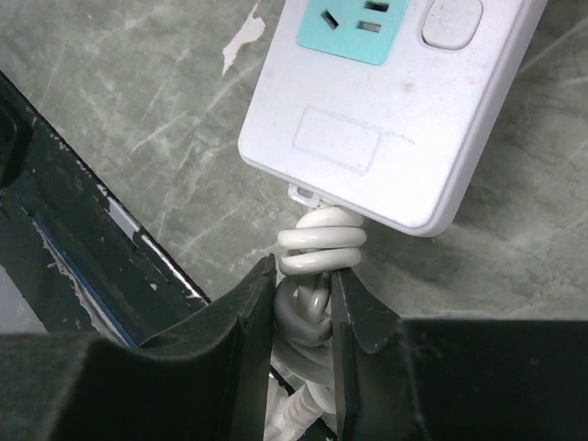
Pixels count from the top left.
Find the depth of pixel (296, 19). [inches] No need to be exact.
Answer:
Somewhere near 6 inches.
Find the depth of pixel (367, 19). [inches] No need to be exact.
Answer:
Somewhere near 5 inches.
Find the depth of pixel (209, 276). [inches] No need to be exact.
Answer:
Somewhere near 9 inches.
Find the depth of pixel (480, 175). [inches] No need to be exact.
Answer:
Somewhere near 6 inches.
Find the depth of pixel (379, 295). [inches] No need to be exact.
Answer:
Somewhere near 7 inches.
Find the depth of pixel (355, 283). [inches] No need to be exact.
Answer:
Somewhere near 4 inches.
